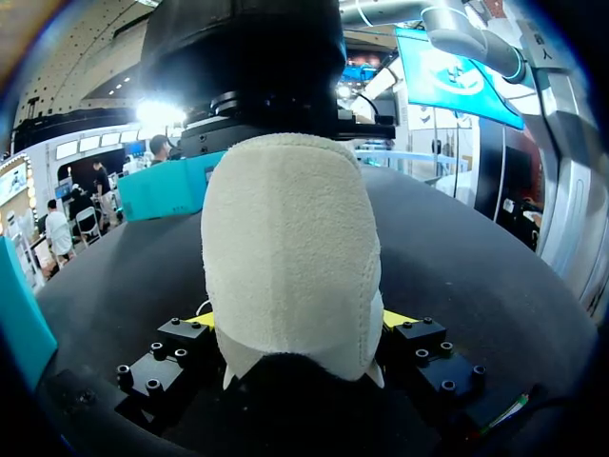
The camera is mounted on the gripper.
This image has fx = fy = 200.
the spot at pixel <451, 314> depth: 12.2 centimetres
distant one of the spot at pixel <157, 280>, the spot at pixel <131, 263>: The spot at pixel <131, 263>
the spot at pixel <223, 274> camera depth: 6.0 centimetres
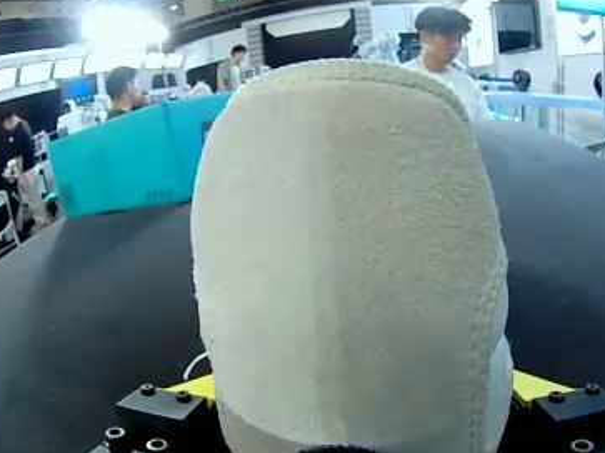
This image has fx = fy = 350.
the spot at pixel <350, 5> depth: 567.6 centimetres
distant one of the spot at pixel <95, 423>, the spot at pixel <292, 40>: The spot at pixel <292, 40>
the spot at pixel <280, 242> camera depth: 5.8 centimetres
